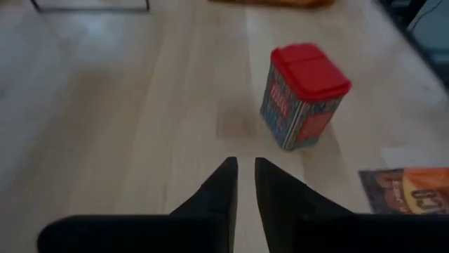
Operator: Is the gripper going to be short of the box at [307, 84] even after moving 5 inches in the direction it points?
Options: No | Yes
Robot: No
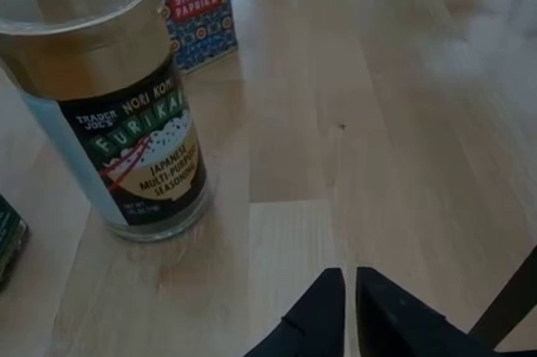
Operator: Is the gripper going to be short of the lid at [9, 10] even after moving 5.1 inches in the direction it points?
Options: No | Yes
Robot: No
